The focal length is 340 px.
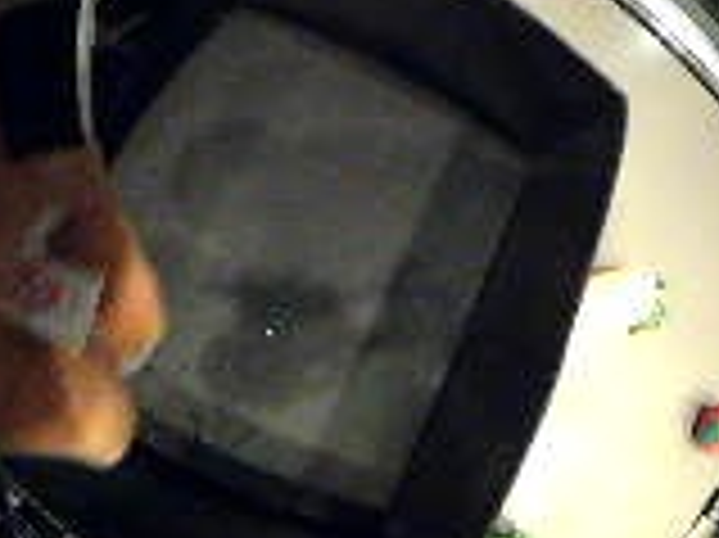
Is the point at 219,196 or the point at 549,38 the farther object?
the point at 219,196

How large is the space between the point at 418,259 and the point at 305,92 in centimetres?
18.3

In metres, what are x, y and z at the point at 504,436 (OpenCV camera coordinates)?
(0.076, 0.094, 0.164)

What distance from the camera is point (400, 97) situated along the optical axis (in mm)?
302

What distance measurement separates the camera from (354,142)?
11.59 inches

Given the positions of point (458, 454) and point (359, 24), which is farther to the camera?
point (359, 24)

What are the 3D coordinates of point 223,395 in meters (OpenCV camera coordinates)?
(-0.113, 0.099, 0.264)

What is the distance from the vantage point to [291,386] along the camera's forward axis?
26.9cm

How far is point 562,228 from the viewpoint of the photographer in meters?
0.20

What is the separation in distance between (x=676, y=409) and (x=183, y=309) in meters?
0.56

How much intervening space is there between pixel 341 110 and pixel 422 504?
12.88 inches

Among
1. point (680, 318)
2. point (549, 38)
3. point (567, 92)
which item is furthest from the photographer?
point (680, 318)

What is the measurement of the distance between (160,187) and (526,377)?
1.039ft

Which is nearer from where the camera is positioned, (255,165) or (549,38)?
(549,38)

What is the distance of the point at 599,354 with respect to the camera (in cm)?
29.5

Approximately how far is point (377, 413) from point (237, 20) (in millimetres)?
398

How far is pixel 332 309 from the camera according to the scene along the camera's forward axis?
27.7cm

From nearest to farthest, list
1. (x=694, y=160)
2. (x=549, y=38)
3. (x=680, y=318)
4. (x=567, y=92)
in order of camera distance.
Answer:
(x=549, y=38)
(x=567, y=92)
(x=680, y=318)
(x=694, y=160)

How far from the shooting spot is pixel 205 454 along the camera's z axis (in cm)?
25.7

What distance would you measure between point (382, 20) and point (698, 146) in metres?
0.52

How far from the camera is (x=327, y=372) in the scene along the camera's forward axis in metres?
0.27

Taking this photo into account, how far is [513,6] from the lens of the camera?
0.17m

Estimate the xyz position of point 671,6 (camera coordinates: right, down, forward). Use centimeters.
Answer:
(130.8, -127.0, 85.1)
